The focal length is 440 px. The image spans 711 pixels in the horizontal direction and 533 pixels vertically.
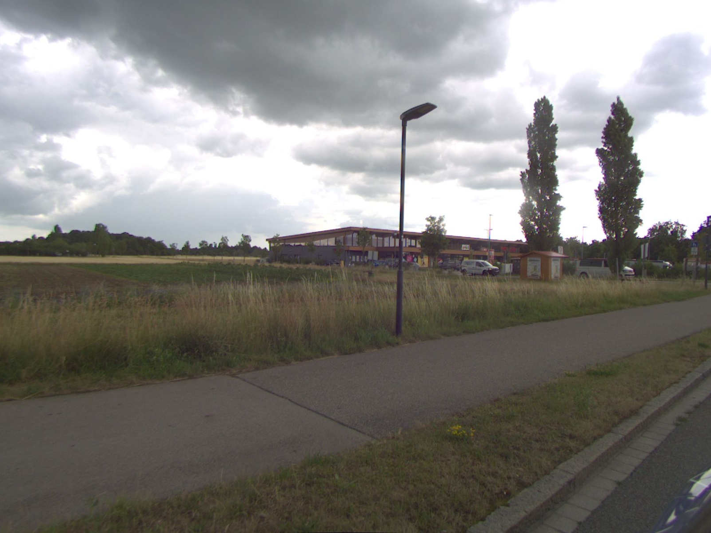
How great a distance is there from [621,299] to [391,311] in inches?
456

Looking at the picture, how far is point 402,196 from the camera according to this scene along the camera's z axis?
8.17 m

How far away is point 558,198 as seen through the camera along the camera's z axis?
44246 millimetres

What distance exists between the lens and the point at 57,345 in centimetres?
558

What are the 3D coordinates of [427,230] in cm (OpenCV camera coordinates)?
(893, -431, 5492)

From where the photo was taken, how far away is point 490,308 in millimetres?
11139

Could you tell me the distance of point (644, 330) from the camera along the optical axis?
9.70 metres

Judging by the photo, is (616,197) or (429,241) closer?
(616,197)

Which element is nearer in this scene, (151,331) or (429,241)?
(151,331)

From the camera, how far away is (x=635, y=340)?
326 inches

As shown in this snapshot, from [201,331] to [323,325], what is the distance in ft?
6.85

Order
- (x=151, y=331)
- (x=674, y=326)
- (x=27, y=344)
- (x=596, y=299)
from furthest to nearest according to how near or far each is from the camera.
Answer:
(x=596, y=299) > (x=674, y=326) > (x=151, y=331) > (x=27, y=344)

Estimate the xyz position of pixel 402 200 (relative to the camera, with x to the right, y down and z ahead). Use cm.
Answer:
(87, -118, 824)

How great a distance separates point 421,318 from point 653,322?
620cm

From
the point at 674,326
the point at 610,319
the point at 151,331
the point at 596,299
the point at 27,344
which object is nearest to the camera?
the point at 27,344

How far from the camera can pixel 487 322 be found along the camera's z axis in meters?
10.0

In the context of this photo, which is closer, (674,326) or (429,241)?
(674,326)

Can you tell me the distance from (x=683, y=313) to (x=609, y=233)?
28498 millimetres

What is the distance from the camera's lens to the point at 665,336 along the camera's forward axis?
8.73 m

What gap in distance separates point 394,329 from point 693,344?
16.3 feet

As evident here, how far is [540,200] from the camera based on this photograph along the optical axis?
143ft

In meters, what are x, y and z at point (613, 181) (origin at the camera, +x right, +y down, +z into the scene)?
(21.74, -6.87, 37.41)

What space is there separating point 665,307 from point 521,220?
3125cm
